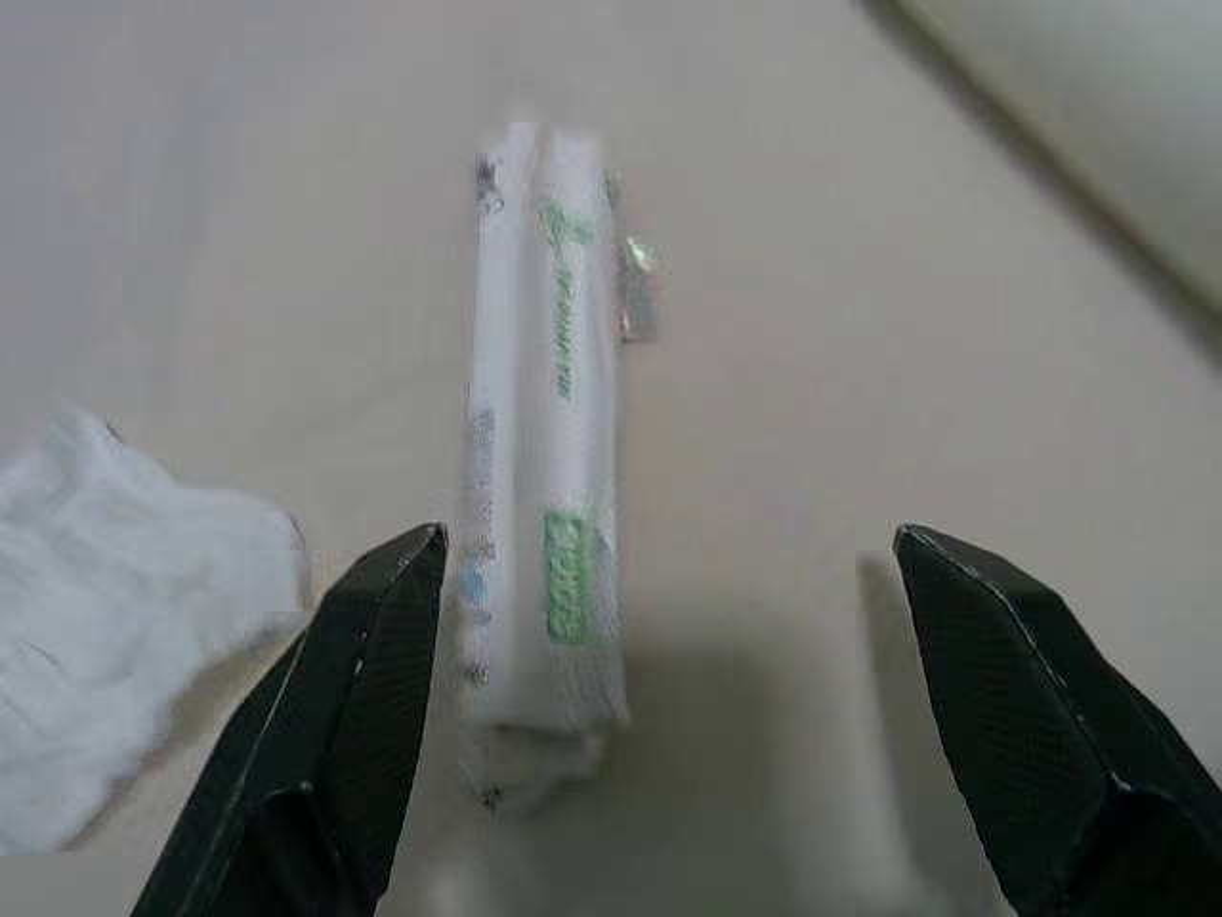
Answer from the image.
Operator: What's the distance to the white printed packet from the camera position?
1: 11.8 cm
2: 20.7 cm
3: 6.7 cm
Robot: 1
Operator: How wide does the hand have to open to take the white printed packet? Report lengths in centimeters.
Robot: 2.6 cm
